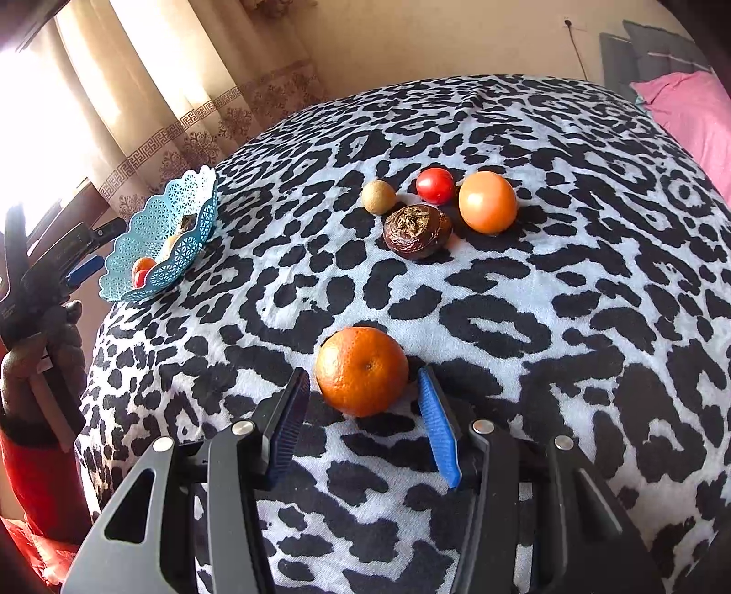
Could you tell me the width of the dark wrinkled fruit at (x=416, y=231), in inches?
Maybe 1.6 in.

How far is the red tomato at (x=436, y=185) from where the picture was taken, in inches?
7.1 in.

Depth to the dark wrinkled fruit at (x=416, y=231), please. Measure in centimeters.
15.7 cm.

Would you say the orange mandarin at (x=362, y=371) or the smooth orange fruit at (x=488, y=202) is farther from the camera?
The smooth orange fruit is the farther one.

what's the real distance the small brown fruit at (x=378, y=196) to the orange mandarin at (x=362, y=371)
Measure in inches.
5.4 in

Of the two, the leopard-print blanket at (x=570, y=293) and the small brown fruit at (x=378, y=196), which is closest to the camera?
The leopard-print blanket is in front.

